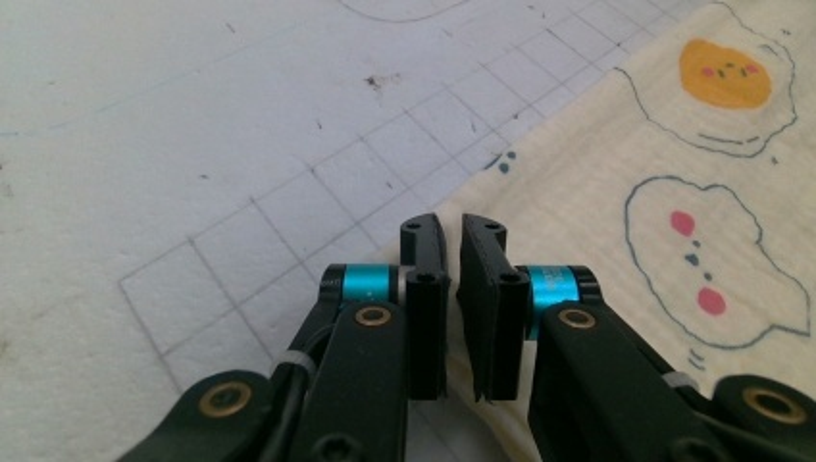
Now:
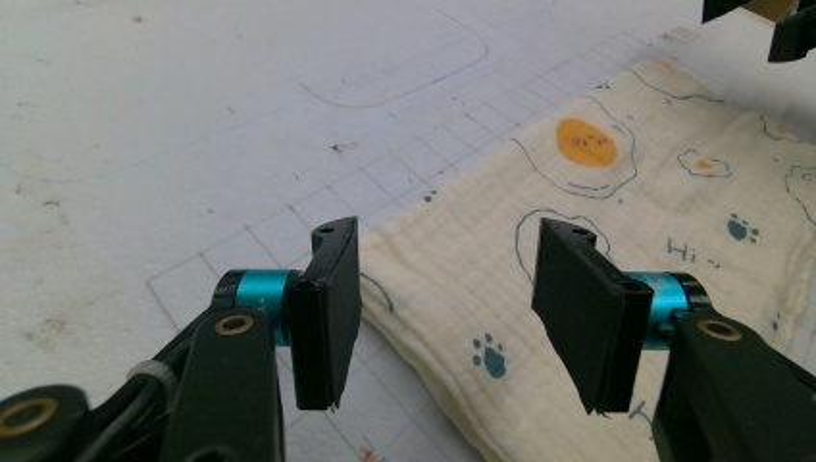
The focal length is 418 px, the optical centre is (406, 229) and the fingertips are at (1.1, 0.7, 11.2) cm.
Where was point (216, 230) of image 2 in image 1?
[211, 204]
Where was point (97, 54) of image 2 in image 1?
out of view
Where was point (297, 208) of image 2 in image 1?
[320, 171]
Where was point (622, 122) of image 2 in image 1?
[775, 39]
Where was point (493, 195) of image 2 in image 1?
[589, 159]
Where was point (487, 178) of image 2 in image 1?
[580, 134]
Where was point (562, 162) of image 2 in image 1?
[689, 104]
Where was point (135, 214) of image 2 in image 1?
[103, 182]
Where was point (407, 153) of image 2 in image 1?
[468, 87]
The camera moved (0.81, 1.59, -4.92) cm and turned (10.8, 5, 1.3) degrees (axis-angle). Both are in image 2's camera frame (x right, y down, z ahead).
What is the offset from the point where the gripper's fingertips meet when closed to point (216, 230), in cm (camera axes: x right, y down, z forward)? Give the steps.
In image 1: (211, 204)
Lens distortion: small
With the camera's turn undone = (211, 204) rotated by (-10.8, -5, -1.3) degrees = (163, 289)
Parallax in y = 289 - 230 = 59 px
Pixels from centre = 289 - 229 = 60 px
Depth = (focal length * move down - pixels from centre * move ahead) / parallax = (418 * 1.59 - 60 * (-4.92)) / 59 = (664.62 - (-295.2)) / 59 = 959.82 / 59 = 16.3 cm
Right of the camera = (x - centre x) * depth / focal length = (216 - 406) * 16.3 / 418 = -7.4 cm
Down from the camera = (y - centre y) * depth / focal length = (230 - 229) * 16.3 / 418 = 0.0 cm
From the fingertips = (right, down, depth) - fingertips = (-7.4, 0.0, 16.3) - (1.1, 0.7, 11.2) = (-8.5, -0.7, 5.1) cm
Would the fingertips close on that exact spot? no
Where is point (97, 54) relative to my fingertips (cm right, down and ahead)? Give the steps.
In image 1: out of view, so can't triangulate
Depth: about 21.7 cm
Right of the camera: about -16.2 cm
Down from the camera: about -9.2 cm
From the fingertips = (right, down, depth) - fingertips = (-16.2, -9.2, 21.7) - (1.1, 0.7, 11.2) = (-17.3, -9.9, 10.5) cm
Would the fingertips close on that exact spot? no
